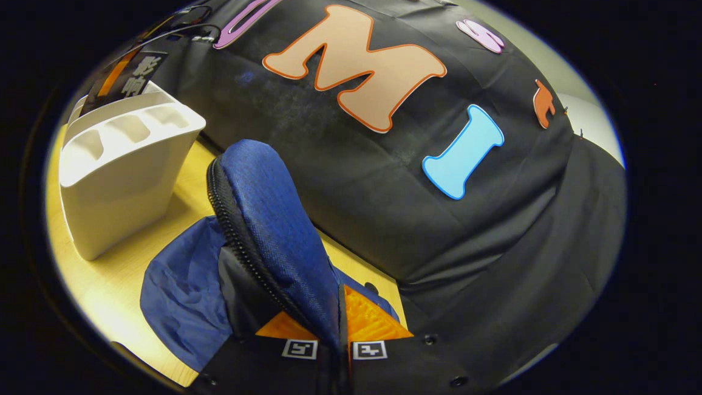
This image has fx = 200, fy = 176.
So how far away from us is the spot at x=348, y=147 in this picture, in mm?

424 millimeters

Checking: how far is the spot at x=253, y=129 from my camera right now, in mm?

414 millimeters

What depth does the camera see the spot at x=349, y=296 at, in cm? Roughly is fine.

12 centimeters

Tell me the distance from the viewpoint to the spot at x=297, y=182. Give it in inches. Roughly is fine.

18 inches

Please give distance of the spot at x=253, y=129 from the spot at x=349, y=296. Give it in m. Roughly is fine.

0.47 meters

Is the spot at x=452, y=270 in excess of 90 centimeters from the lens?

Nope

